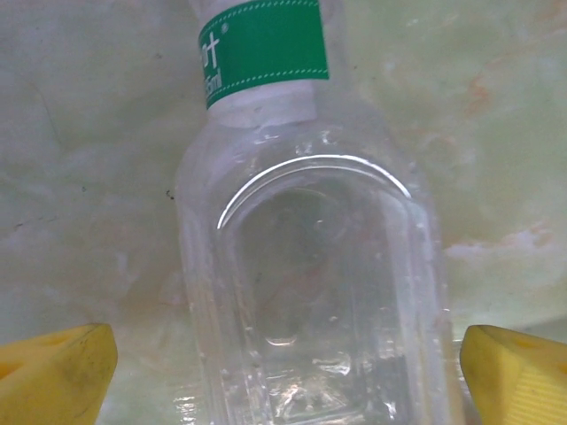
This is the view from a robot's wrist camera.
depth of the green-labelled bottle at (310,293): 12.4 cm
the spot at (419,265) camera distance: 12.6 cm
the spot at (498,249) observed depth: 12.9 cm
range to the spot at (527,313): 13.0 cm
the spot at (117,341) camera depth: 11.9 cm
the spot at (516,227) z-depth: 12.9 cm
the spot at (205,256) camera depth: 12.1 cm
